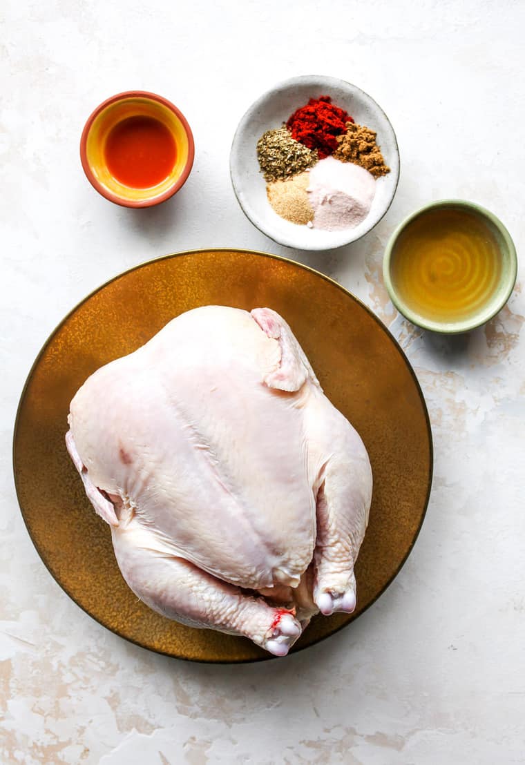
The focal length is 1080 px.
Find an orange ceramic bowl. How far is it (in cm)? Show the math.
Position in the image: (105, 128)
Edge pixels: (131, 206), (139, 90)
Size in the image = √((139 − 131)² + (206 − 90)²) = 116 px
True size ≈ 8.6 cm
Distance from the camera = focal length × true size ÷ size in the image = 1080 × 8.6 ÷ 116 = 80.1 cm
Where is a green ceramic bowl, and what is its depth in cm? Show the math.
Position in the image: (493, 297)
Edge pixels: (395, 304), (511, 239)
Size in the image = √((511 − 395)² + (304 − 239)²) = 133 px
True size ≈ 9.8 cm
Distance from the camera = focal length × true size ÷ size in the image = 1080 × 9.8 ÷ 133 = 79.6 cm
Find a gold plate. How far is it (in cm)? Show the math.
Position in the image: (338, 369)
Edge pixels: (19, 488), (411, 372)
Size in the image = √((411 − 19)² + (488 − 372)²) = 409 px
True size ≈ 29.6 cm
Distance from the camera = focal length × true size ÷ size in the image = 1080 × 29.6 ÷ 409 = 78.2 cm
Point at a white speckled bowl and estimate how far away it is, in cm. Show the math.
Position in the image: (278, 114)
Edge pixels: (272, 239), (341, 79)
Size in the image = √((341 − 272)² + (239 − 79)²) = 174 px
True size ≈ 12.8 cm
Distance from the camera = focal length × true size ÷ size in the image = 1080 × 12.8 ÷ 174 = 79.4 cm
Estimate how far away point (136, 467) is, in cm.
69.4
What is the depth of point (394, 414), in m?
0.785
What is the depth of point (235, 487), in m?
0.686
